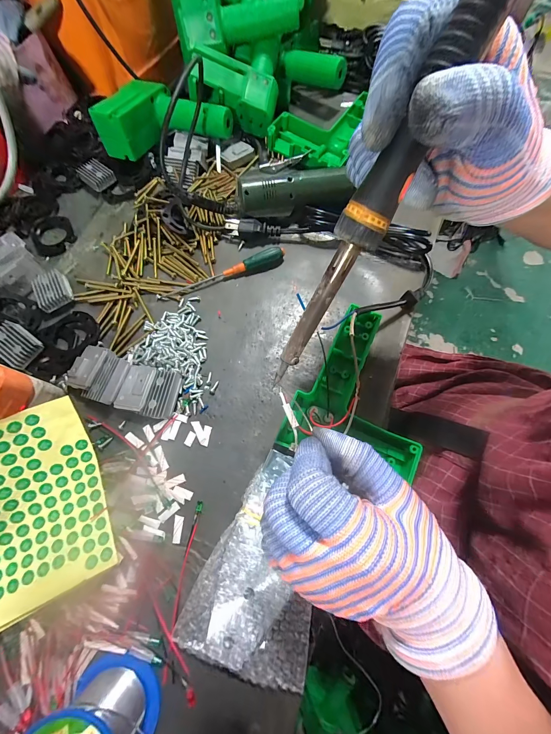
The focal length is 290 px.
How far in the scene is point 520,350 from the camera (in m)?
1.14

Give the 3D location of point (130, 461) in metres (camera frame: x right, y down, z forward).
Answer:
(-0.135, 0.088, 0.267)

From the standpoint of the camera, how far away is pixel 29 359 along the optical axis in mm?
292

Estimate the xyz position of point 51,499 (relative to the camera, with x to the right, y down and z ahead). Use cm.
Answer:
(-19.4, 11.5, 24.9)

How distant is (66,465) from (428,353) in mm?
497

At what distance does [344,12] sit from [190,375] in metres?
0.66

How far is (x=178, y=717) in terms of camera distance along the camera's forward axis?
20.6 centimetres

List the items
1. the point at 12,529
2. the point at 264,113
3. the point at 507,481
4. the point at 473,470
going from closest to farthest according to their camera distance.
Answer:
the point at 507,481, the point at 12,529, the point at 473,470, the point at 264,113

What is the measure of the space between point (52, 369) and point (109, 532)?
0.581 ft

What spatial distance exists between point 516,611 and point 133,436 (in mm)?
312

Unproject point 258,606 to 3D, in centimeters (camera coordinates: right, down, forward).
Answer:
(-1.2, 18.1, 21.7)

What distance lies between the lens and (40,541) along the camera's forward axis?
236mm

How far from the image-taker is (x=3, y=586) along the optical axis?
22.4cm

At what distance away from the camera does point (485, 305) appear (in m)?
1.21

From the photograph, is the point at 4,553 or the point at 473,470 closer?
the point at 4,553

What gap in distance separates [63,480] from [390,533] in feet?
0.89

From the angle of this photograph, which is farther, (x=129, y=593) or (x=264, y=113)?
(x=264, y=113)

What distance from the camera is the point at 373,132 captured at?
0.405 ft

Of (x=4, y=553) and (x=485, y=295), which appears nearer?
(x=4, y=553)

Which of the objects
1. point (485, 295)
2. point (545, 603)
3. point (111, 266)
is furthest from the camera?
point (485, 295)

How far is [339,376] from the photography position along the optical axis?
0.889 feet

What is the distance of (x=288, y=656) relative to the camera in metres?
0.21

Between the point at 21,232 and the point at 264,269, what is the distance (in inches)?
12.49
